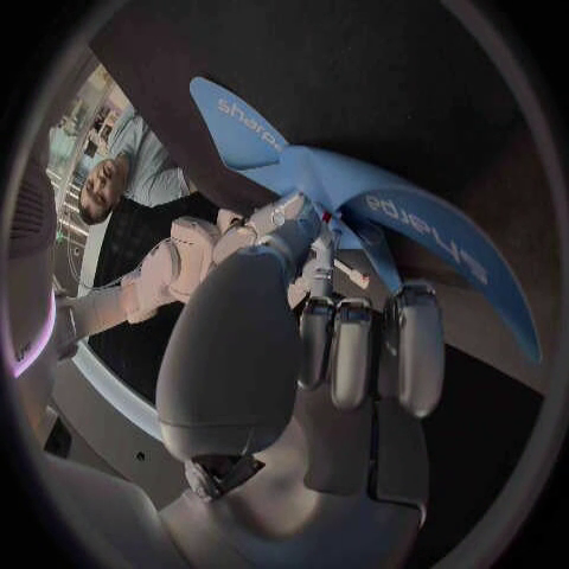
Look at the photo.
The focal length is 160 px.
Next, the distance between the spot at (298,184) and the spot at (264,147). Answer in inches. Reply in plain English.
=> The segment joining the spot at (298,184) and the spot at (264,147) has a length of 1.5 in.
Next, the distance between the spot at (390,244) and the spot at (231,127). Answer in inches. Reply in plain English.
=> The segment joining the spot at (390,244) and the spot at (231,127) has a length of 6.3 in.
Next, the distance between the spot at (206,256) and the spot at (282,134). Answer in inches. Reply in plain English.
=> The segment joining the spot at (206,256) and the spot at (282,134) has a length of 6.3 in.
